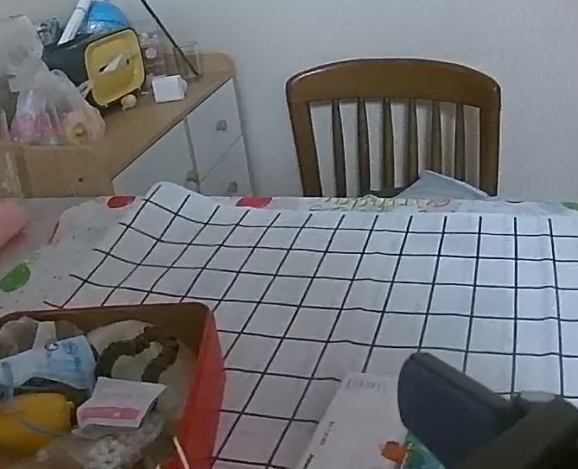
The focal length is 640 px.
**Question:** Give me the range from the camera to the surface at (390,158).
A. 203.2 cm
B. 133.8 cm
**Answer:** B

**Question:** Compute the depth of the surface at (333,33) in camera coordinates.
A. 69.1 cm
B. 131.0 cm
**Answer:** B

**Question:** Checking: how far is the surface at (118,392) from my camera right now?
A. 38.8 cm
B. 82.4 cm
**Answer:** A

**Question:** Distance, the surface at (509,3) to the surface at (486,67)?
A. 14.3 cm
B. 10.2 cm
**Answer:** A

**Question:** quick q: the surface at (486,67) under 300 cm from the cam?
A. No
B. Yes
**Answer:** B

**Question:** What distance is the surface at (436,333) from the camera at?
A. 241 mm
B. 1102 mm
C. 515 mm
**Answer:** C

